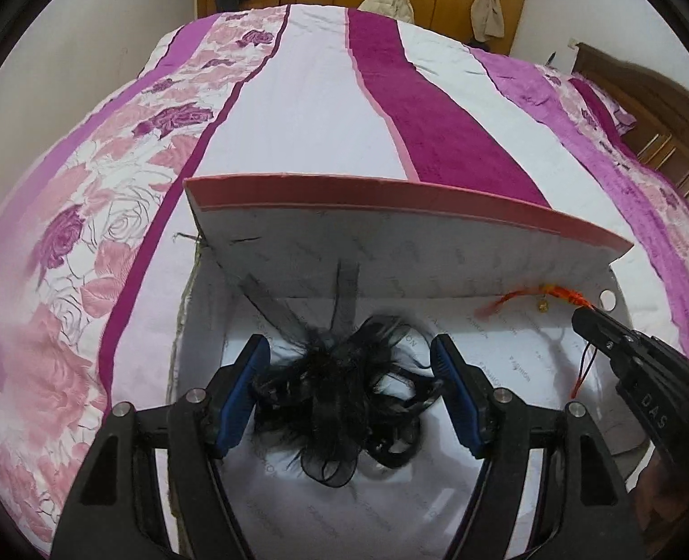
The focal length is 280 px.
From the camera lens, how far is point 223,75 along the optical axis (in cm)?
38.3

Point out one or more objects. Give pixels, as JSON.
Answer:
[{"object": "red cord bracelet", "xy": [563, 294]}, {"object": "wooden headboard", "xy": [643, 109]}]

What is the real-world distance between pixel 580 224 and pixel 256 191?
0.16 m

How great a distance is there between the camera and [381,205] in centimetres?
10.1

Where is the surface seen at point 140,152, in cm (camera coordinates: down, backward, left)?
(-13.5, -21.4, 22.0)

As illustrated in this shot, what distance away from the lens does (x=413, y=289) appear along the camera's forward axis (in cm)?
16.0

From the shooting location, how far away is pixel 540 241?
0.12 m

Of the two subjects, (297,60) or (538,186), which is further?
(297,60)

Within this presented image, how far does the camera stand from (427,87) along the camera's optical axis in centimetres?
44.6

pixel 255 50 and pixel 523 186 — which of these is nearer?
pixel 523 186

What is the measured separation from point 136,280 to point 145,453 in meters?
0.13

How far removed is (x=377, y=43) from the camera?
1.970ft

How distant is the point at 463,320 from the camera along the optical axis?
16.3 cm

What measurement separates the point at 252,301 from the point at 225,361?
3.8cm

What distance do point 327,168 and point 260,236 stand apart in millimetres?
144

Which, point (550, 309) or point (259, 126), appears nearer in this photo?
point (550, 309)

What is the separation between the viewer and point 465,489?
0.10 meters

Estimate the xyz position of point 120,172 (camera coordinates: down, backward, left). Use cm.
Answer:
(-10.5, -19.4, 22.5)
